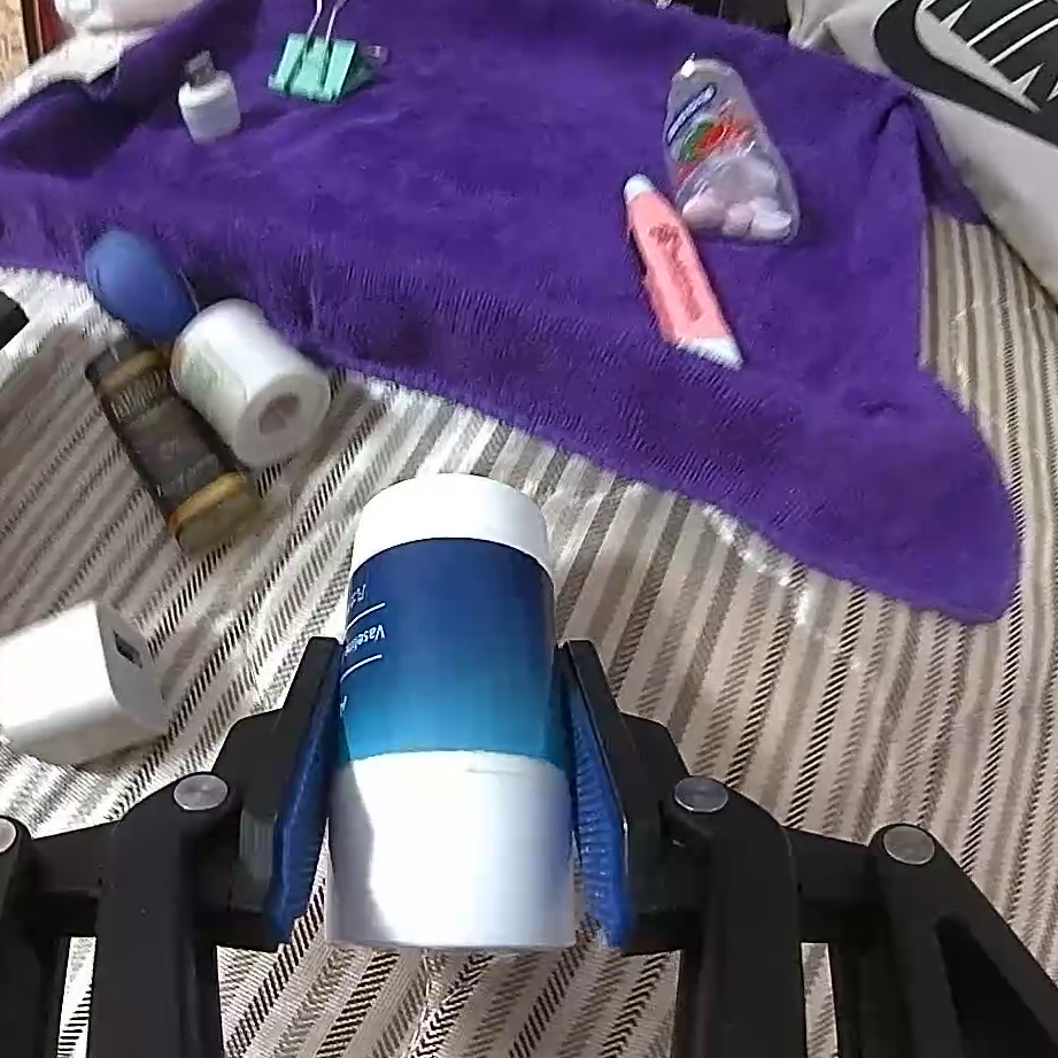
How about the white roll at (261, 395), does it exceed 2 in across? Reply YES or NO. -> NO.
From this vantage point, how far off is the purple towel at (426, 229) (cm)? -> 21.1 cm.
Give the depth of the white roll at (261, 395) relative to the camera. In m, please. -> 0.153 m.
